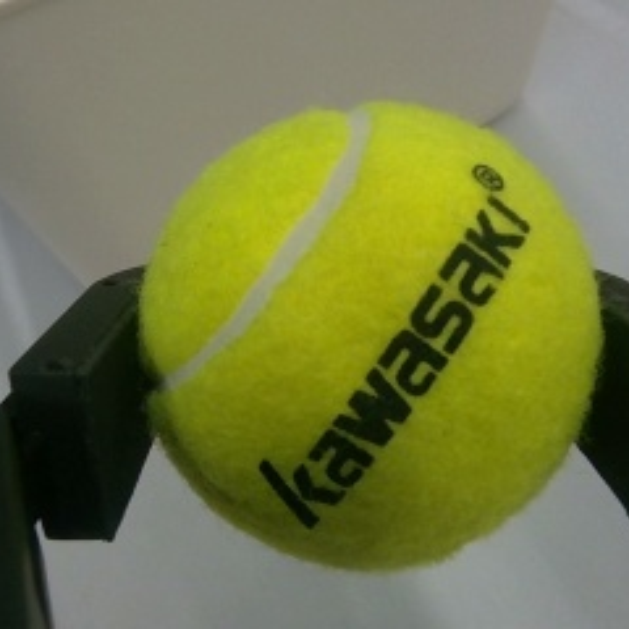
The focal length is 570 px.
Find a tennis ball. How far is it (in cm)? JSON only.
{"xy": [370, 310], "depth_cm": 6.7}
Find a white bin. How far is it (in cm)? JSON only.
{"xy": [87, 95], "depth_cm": 15.2}
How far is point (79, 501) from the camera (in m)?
0.08
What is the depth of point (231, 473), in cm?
7.5
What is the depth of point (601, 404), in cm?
9.0
